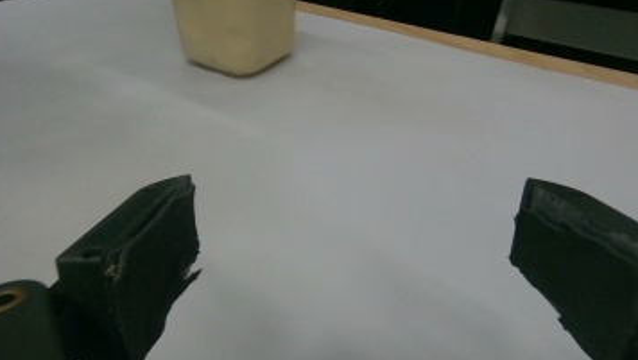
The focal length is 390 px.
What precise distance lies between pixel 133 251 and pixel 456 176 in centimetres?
20.5

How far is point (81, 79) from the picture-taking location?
0.319 metres

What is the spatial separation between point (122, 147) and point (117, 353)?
0.212 m

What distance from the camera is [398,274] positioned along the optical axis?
17.9 cm

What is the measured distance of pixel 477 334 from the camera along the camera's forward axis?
158 mm

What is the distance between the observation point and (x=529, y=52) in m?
0.446

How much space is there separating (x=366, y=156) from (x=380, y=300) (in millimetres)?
103

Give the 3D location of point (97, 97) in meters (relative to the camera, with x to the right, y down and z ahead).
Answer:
(-0.171, -0.064, 0.297)

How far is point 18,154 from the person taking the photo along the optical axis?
0.787 feet

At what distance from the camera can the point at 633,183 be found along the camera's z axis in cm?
23.3

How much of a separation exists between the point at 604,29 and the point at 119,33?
5.200ft

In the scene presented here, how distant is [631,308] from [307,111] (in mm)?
244

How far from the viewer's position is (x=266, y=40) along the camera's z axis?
31.9 cm

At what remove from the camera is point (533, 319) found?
0.164 meters

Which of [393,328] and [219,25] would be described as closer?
[393,328]

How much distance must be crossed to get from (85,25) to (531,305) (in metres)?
0.481

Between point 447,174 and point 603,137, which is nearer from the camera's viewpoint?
point 447,174

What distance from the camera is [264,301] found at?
16.7 centimetres

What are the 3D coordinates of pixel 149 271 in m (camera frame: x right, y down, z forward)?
(-0.031, 0.017, 0.071)

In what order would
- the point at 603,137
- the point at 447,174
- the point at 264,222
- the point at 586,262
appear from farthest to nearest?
the point at 603,137
the point at 447,174
the point at 264,222
the point at 586,262

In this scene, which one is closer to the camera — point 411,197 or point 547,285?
point 547,285

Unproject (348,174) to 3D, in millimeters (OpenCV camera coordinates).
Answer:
(18, -3, 233)

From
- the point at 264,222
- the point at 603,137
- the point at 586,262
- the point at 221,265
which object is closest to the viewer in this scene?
the point at 586,262
